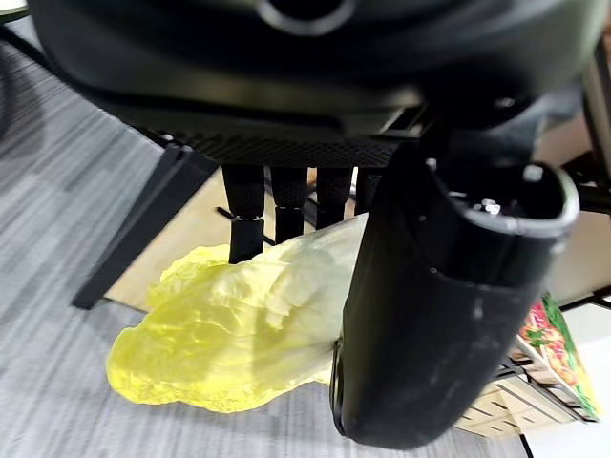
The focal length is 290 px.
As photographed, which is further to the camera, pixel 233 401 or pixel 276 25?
pixel 233 401

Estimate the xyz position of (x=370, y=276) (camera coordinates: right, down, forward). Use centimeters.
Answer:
(1.1, 0.8, 6.5)

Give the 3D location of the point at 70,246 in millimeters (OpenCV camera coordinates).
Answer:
(-591, 18, 682)

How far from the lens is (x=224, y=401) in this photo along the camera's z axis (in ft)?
0.48

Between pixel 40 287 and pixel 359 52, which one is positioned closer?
pixel 359 52

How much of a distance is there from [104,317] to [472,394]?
0.81 metres

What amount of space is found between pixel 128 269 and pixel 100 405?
0.952ft

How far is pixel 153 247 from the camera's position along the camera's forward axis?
49.8 centimetres

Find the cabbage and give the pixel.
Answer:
(229, 334)

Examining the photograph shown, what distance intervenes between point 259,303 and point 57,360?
0.70 m

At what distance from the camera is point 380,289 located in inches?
2.44

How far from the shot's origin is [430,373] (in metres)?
0.06

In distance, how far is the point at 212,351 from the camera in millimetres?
122

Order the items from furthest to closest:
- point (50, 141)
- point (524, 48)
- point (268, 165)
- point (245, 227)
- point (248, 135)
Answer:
1. point (50, 141)
2. point (245, 227)
3. point (268, 165)
4. point (248, 135)
5. point (524, 48)

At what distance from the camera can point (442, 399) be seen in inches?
2.65

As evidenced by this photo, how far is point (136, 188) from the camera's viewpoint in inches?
35.04

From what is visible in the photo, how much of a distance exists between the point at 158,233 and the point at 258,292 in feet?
1.40

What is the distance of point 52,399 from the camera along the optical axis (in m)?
0.53
